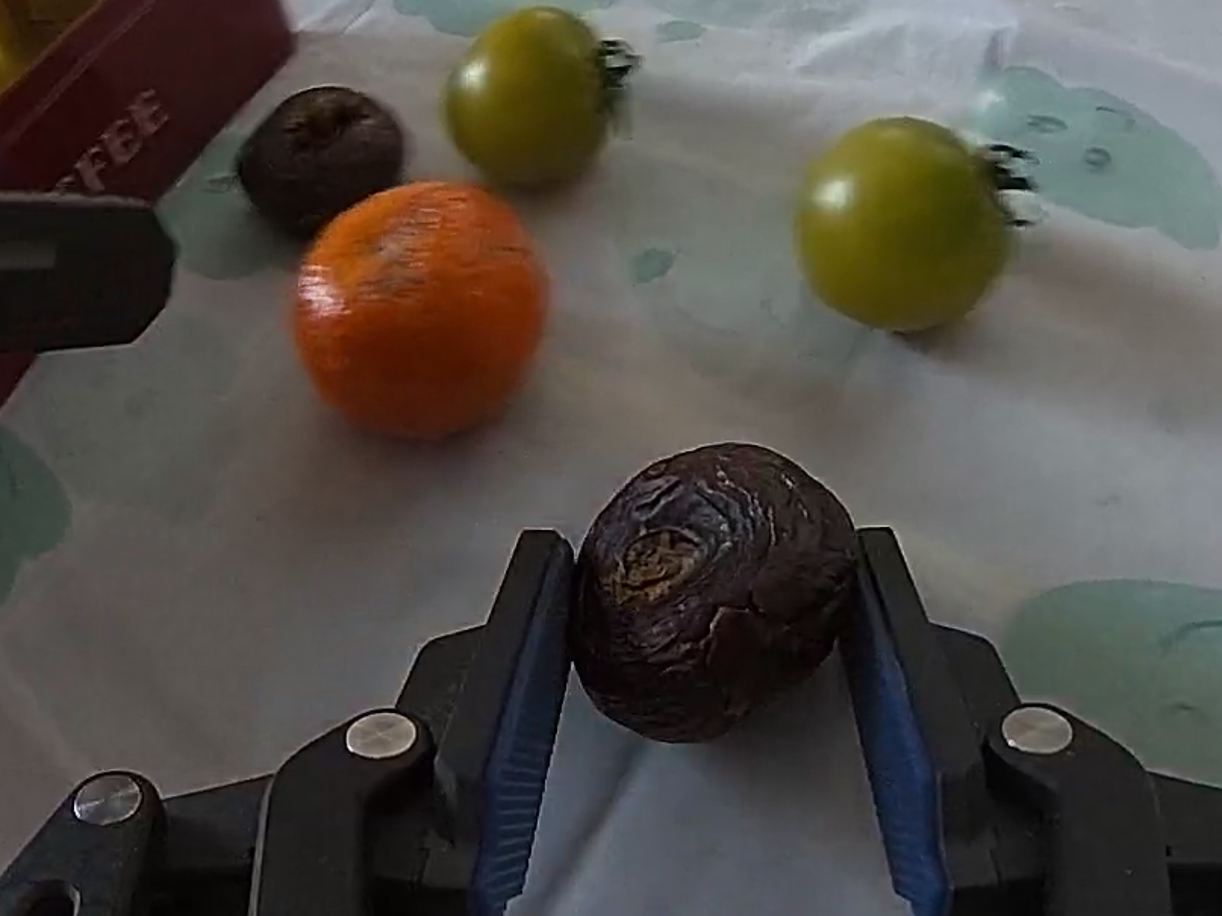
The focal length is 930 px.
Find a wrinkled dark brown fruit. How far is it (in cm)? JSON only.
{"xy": [713, 577], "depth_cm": 10.2}
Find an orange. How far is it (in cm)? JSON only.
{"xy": [420, 305], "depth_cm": 13.2}
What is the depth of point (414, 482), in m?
0.15
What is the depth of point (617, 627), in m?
0.10
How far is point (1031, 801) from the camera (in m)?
0.07
